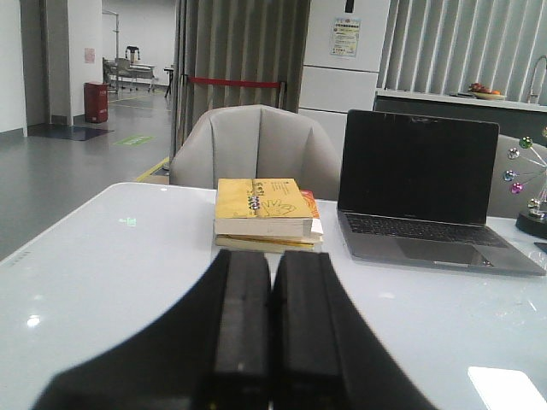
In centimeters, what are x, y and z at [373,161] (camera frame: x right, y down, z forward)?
(19.8, -5.0, 83.1)

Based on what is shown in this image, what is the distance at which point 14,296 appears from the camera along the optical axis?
1.577 feet

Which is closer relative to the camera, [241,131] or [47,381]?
[47,381]

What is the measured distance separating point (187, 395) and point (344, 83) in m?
3.361

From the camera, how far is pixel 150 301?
49.6cm

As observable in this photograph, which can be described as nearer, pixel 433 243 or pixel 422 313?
pixel 422 313

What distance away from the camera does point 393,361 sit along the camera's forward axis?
74 millimetres

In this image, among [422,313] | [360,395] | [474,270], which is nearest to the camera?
[360,395]

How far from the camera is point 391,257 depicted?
65.1 cm

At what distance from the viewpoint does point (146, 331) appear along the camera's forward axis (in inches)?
2.99

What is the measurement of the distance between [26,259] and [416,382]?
506 millimetres

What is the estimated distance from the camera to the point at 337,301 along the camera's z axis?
0.300 feet

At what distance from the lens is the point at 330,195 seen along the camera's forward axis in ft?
3.665

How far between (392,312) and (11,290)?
454mm

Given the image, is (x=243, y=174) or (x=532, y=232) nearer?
(x=532, y=232)

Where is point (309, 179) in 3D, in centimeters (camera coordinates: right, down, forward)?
(9.9, -1.8, 117.0)

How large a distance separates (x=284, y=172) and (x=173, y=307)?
3.700ft

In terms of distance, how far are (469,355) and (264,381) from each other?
0.462 meters

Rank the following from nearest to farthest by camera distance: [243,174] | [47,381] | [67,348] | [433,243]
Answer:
[47,381] → [67,348] → [433,243] → [243,174]

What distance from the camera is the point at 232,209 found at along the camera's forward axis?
0.641m

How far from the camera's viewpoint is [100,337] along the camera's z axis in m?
0.425

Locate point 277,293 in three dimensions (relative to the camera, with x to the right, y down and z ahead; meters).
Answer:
(0.001, 0.026, 0.100)

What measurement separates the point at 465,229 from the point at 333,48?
2.652m
